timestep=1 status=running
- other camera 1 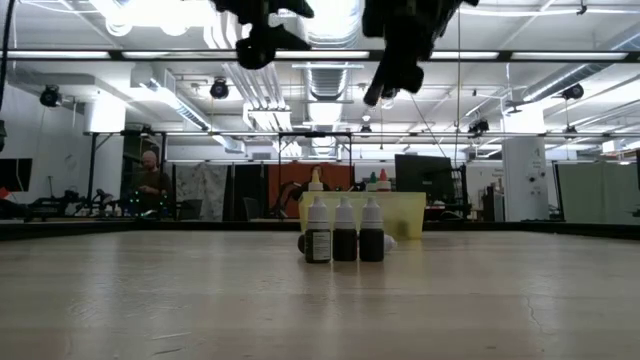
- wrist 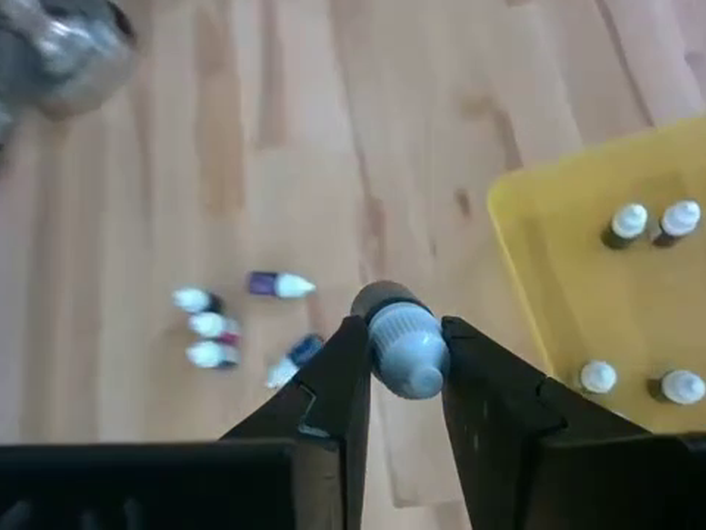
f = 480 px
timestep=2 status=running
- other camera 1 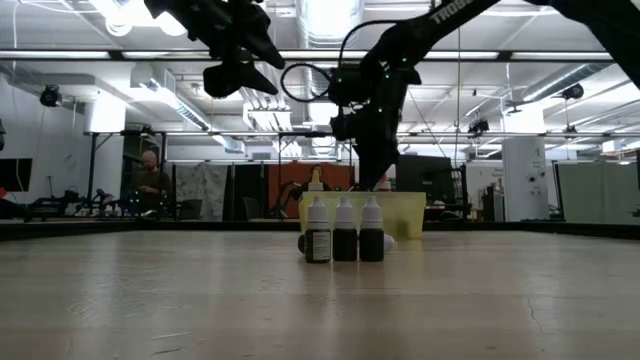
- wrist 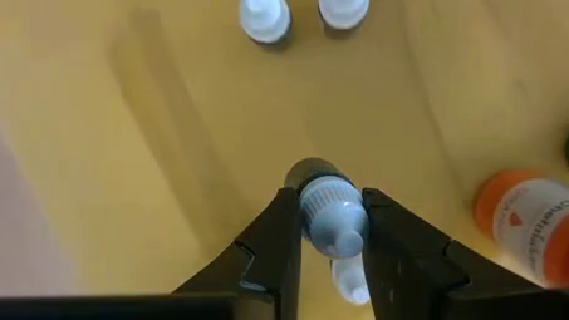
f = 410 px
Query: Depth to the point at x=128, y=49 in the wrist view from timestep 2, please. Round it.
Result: 0.18m.
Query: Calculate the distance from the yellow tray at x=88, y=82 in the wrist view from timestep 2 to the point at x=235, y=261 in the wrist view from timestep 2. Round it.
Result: 0.15m.
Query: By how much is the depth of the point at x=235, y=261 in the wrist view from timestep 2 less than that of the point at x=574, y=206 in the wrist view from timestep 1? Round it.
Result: 0.26m.
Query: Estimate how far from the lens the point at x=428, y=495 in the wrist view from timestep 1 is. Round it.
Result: 0.30m.
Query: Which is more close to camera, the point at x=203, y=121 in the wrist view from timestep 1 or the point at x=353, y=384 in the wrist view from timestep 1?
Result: The point at x=353, y=384 in the wrist view from timestep 1.
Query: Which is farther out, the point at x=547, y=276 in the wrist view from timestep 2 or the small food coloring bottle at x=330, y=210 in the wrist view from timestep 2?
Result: The point at x=547, y=276 in the wrist view from timestep 2.
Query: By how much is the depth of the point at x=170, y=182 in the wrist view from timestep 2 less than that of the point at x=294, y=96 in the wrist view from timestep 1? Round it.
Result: 0.23m.
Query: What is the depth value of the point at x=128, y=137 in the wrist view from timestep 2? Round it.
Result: 0.19m.
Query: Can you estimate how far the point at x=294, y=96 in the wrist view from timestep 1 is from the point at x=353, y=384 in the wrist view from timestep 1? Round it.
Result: 0.38m.
